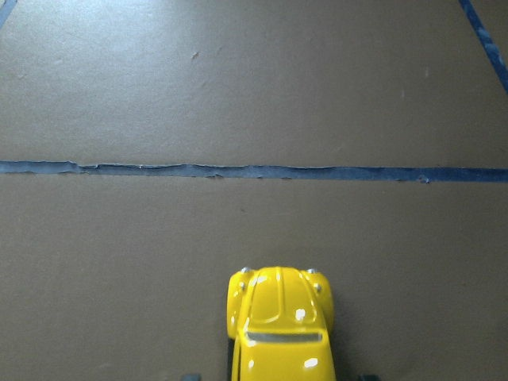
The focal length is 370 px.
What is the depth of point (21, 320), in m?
0.18
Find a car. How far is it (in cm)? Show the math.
Location: (279, 319)
Endpoints: (227, 323), (332, 323)
Apparent span = 332 - 227 = 105 px
Actual span ≈ 4.4 cm
Depth = focal length × actual span / apparent span = 370 × 4.4 / 105 = 15.5 cm
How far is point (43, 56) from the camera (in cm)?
27.7
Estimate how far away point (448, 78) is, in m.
0.27
